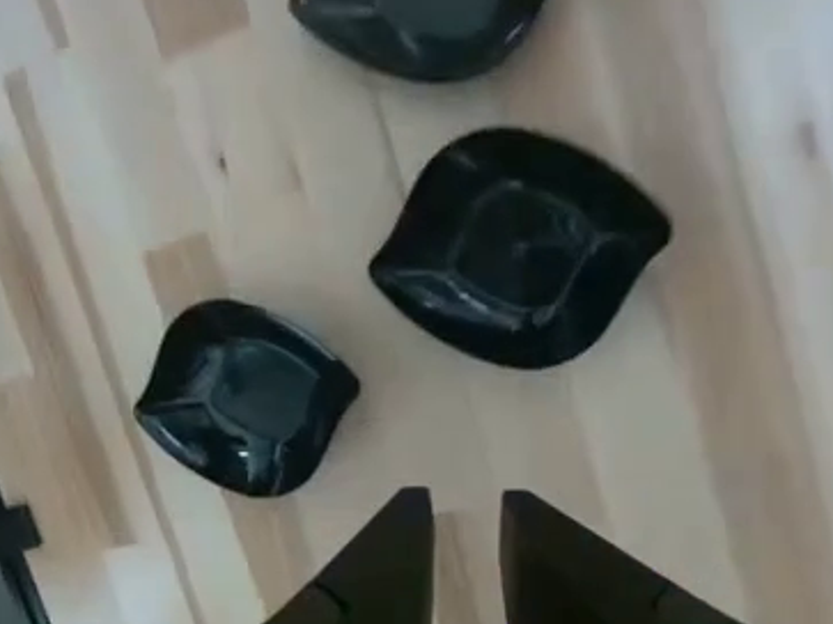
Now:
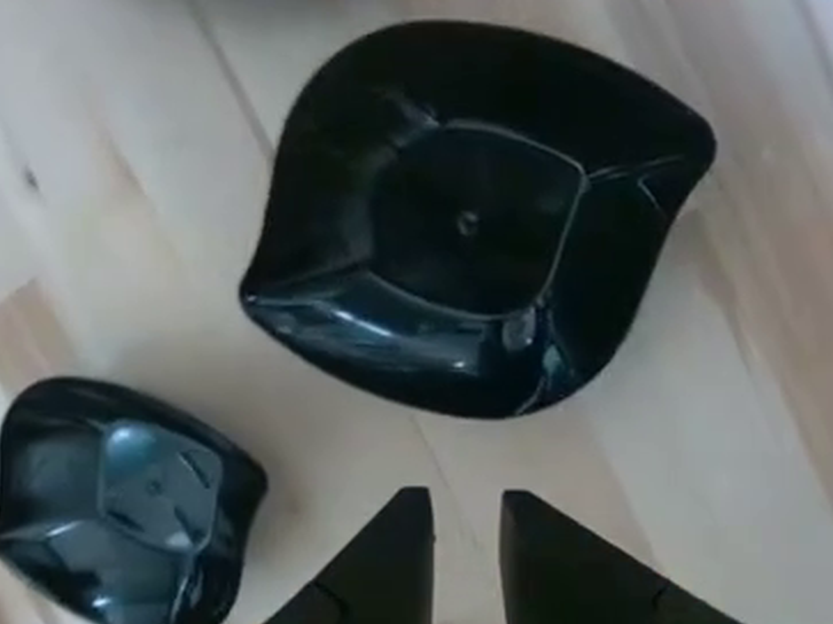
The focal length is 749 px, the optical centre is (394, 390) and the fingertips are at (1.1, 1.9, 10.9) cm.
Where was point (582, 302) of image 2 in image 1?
[583, 306]
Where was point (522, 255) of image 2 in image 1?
[551, 273]
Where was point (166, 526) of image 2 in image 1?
[267, 418]
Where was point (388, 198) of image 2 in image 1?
[476, 226]
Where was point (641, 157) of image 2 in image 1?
[629, 230]
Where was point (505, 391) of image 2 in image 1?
[528, 351]
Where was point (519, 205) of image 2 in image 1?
[554, 244]
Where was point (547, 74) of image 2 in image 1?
[583, 174]
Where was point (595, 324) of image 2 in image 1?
[589, 320]
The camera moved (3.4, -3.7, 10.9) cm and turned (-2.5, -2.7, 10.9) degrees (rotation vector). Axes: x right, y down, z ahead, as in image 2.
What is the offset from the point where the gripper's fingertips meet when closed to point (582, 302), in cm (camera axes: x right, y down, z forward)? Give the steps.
Match in image 1: (583, 306)
Lens distortion: small
Corrected for the turn = (583, 306) rotated by (2.5, 2.7, -10.9) degrees = (599, 233)
Disparity in y = 233 − 302 = -69 px
Pixels from centre = 233 − 390 = -157 px
Depth = (focal length × move down − pixels from centre × move ahead) ÷ disparity = (749 × (-3.7) − (-157) × 10.9) ÷ (-69) = (-2771.3 − (-1711.3)) ÷ (-69) = -1060 ÷ (-69) = 15.4 cm
Right of the camera = (x − centre x) × depth ÷ focal length = (582 − 394) × 15.4 ÷ 749 = 3.9 cm
Down from the camera = (y − centre y) × depth ÷ focal length = (302 − 390) × 15.4 ÷ 749 = -1.8 cm
From the fingertips = (right, down, depth) − fingertips = (3.9, -1.8, 15.4) − (1.1, 1.9, 10.9) = (2.8, -3.7, 4.5) cm
Between the fingers? no
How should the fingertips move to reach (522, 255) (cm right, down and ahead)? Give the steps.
Match in image 1: (551, 273)
Lens distortion: small
Corrected for the turn = (551, 273) rotated by (2.5, 2.7, -10.9) degrees = (561, 206)
Disparity in y = 206 − 255 = -49 px
Pixels from centre = 206 − 390 = -184 px
Depth = (focal length × move down − pixels from centre × move ahead) ÷ disparity = (749 × (-3.7) − (-184) × 10.9) ÷ (-49) = (-2771.3 − (-2005.6)) ÷ (-49) = -765.7 ÷ (-49) = 15.6 cm
Right of the camera = (x − centre x) × depth ÷ focal length = (522 − 394) × 15.6 ÷ 749 = 2.7 cm
Down from the camera = (y − centre y) × depth ÷ focal length = (255 − 390) × 15.6 ÷ 749 = -2.8 cm
From the fingertips = (right, down, depth) − fingertips = (2.7, -2.8, 15.6) − (1.1, 1.9, 10.9) = (1.6, -4.7, 4.7) cm
Between the fingers? no
